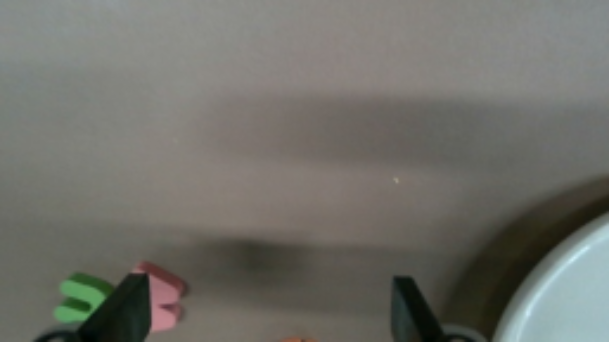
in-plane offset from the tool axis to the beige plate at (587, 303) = Right: 5.9 in, down: 1.0 in.
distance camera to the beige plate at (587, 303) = 7.8 in.
